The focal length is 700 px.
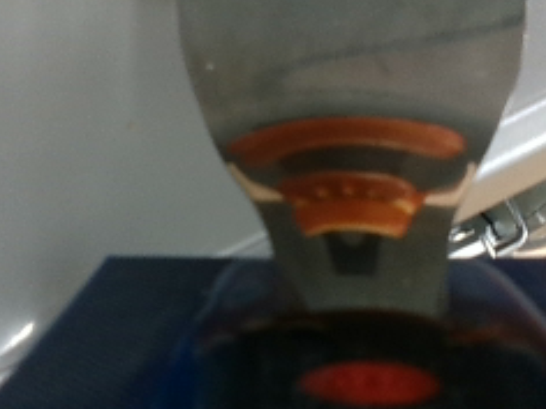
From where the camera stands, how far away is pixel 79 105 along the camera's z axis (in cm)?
15.0

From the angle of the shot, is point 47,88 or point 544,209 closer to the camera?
point 47,88

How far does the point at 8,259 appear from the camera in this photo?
14.6cm

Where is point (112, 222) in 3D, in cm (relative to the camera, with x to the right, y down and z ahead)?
(-3.3, 0.4, 14.6)

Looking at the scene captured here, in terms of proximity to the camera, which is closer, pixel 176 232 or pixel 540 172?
pixel 176 232

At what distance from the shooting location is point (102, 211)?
0.479ft

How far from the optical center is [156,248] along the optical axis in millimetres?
144

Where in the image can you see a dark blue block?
[100,370]

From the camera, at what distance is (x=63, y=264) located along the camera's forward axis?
14.5cm

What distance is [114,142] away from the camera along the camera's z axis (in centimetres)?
14.8

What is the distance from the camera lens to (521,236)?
0.261 m

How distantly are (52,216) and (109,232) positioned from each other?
1.3cm

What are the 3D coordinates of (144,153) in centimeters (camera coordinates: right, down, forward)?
(-2.7, -1.1, 14.7)

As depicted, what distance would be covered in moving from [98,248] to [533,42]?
100 millimetres

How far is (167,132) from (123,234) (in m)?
0.023

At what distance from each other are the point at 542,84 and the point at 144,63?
8.5 cm

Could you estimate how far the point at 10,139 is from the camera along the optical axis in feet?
0.490
